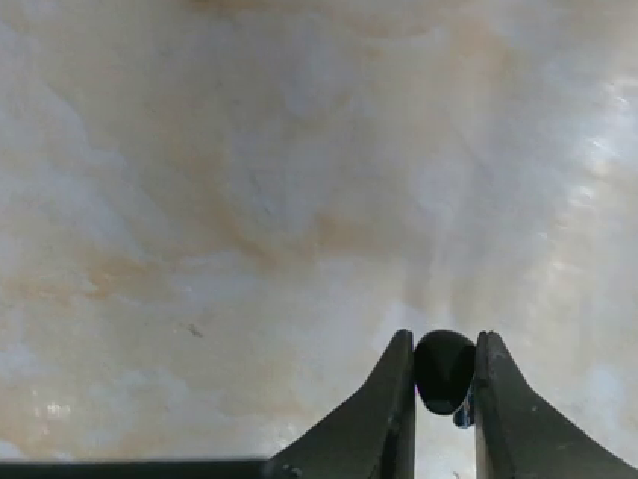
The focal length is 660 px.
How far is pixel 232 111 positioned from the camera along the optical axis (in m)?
0.154

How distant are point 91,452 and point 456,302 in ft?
0.370

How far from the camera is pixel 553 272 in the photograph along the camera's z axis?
0.167 metres

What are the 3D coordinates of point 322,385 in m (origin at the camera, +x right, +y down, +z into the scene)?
(0.001, 0.041, 0.187)

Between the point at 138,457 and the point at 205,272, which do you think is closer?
the point at 205,272

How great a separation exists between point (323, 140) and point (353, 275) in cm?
3.6

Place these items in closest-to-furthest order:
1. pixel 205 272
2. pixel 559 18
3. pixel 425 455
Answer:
1. pixel 559 18
2. pixel 205 272
3. pixel 425 455

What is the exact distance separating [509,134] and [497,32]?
24 millimetres

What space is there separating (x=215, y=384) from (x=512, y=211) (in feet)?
0.307

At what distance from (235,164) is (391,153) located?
36 millimetres

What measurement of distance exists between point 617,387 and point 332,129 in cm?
11.4

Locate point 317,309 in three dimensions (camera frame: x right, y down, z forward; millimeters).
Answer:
(0, 19, 175)

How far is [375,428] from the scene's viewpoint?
9.0 cm

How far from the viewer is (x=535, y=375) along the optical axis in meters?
0.182

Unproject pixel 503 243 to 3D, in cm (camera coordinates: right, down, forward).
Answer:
(4.8, 0.1, 16.4)

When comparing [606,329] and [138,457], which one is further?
[138,457]

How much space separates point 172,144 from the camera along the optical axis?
158 mm

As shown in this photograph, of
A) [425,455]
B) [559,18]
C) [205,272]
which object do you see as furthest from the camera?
[425,455]

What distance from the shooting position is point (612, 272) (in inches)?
6.53

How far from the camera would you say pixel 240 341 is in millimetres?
181

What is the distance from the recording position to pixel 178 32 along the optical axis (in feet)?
0.483

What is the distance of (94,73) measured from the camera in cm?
15.2

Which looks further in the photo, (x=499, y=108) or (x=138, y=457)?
(x=138, y=457)
